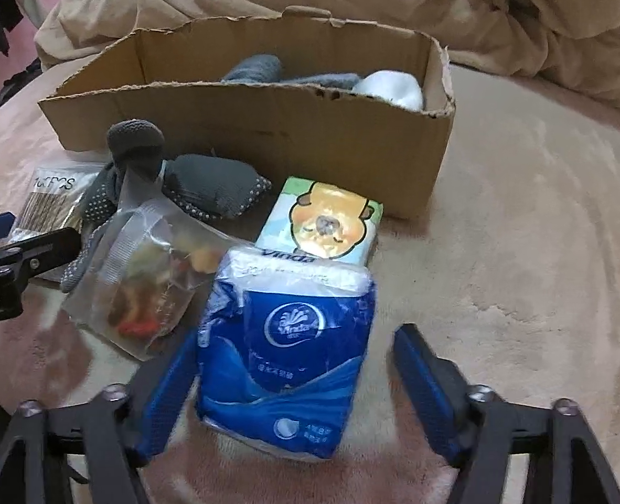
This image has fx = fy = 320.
In this image, which is closer: point (78, 397) or point (135, 50)?
Answer:
Point (78, 397).
Tell me by how much point (368, 111) is farther from the camera than point (93, 419).
Answer:
0.057 m.
what depth is point (387, 447) at
Answer:
0.112 m.
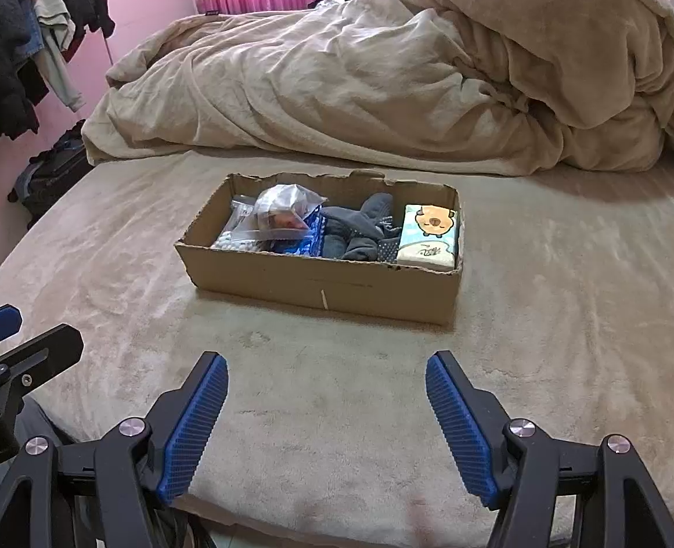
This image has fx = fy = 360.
In this image, which is closer: point (550, 173) or point (408, 280)?
Answer:
Point (408, 280).
what depth is point (558, 80) at
Answer:
0.368 m.
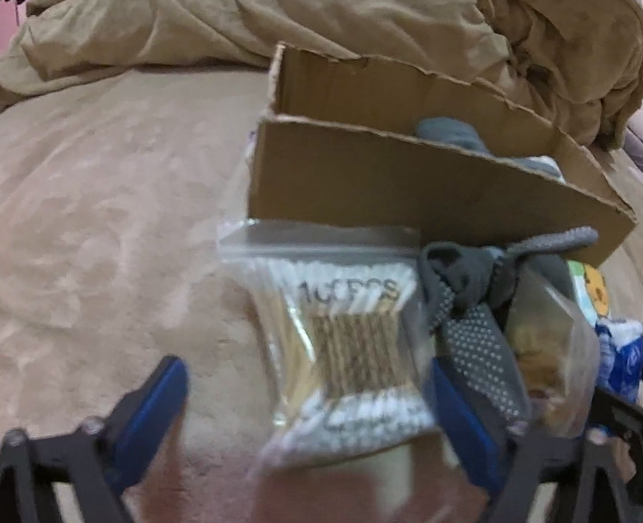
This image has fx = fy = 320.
In this image, which is closer: point (371, 321) or point (35, 242)?
Answer:
Point (371, 321).
what depth is point (467, 389) at
Answer:
0.086 m.
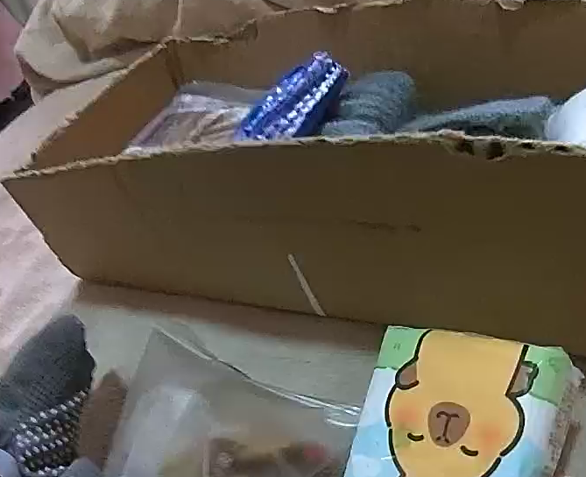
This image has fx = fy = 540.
In this image, which is closer: point (41, 227) or point (193, 164)?
Answer:
Point (193, 164).
what depth is point (300, 392) at
Answer:
0.160 m.
